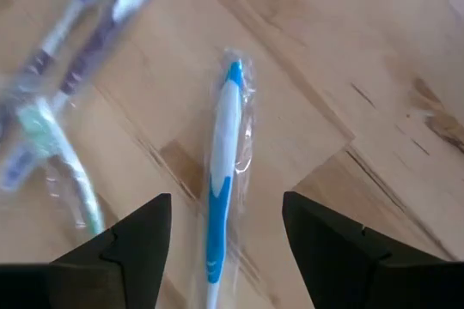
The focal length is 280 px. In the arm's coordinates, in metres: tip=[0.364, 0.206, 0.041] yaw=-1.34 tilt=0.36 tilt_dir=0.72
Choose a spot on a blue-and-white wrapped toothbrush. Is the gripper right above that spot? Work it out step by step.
Blue-and-white wrapped toothbrush: at (218, 163)
Where the gripper would land: (238, 184)
Gap right in the image ≈ -0.010 m
Gap up in the image ≈ 0.013 m
Image right, in the arm's axes = (cos(yaw), sin(yaw)) = (cos(-1.34), sin(-1.34)) = (0.229, -0.973)
Image up, in the arm's axes = (-sin(yaw), cos(yaw)) = (0.973, 0.229)
Move = gap right * image right + gap up * image up = -0.010 * (0.229, -0.973) + 0.013 * (0.973, 0.229) = (0.010, 0.013) m
Target = tip + move = (0.364, 0.206) + (0.010, 0.013) = (0.374, 0.219) m
Distance to move = sqrt(0.010^2 + 0.013^2) = 0.016 m
Lined up (within 0.02 m)? 0.016 < 0.02, so yes
